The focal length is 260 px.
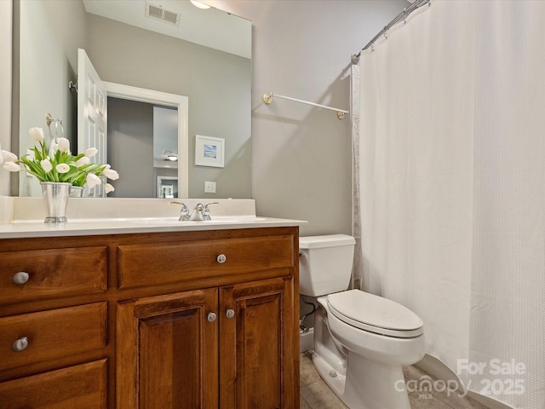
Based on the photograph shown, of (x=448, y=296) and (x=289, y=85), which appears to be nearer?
(x=448, y=296)

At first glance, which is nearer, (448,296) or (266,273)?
(266,273)

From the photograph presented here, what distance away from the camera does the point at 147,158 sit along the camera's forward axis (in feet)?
4.33

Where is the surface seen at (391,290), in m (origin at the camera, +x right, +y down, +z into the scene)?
(0.70, 0.51, 1.52)

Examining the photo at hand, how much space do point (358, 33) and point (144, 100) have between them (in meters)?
1.64

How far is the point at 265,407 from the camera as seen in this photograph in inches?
38.8

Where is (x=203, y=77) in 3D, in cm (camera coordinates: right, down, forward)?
(-39, -72, 145)

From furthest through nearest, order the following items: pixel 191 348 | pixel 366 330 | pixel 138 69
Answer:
1. pixel 138 69
2. pixel 366 330
3. pixel 191 348

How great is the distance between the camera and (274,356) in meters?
1.01

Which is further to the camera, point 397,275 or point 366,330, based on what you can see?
point 397,275

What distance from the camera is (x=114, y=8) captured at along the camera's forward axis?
125cm

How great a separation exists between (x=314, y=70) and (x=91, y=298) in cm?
176

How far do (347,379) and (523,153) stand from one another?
1255 millimetres

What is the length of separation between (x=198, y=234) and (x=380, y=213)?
1.18 meters

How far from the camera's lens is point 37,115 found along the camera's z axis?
108cm

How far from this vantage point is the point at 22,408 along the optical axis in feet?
2.14

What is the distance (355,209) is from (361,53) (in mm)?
1084

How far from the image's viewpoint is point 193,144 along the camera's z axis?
1431mm

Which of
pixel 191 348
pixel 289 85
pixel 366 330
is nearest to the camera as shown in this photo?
pixel 191 348

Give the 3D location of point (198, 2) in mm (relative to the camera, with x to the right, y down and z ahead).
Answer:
(-404, -1108, 1409)

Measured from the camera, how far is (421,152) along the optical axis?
1.36 metres

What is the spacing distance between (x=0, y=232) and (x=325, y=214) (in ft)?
5.14

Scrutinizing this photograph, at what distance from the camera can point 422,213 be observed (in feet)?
4.45
